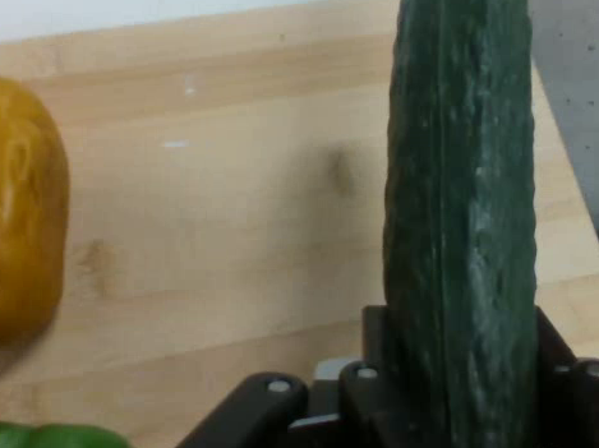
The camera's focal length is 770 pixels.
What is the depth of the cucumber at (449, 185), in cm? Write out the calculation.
Real size ≈ 3.0 cm
Edges: (386, 187), (533, 184)
Size in pixels = √((533 − 386)² + (187 − 184)²) = 147 px
Depth = focal length × real size / size in pixels = 770 × 3.0 / 147 = 15.7 cm
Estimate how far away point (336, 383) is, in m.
0.142
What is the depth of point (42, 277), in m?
0.245
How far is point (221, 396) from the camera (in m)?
0.265
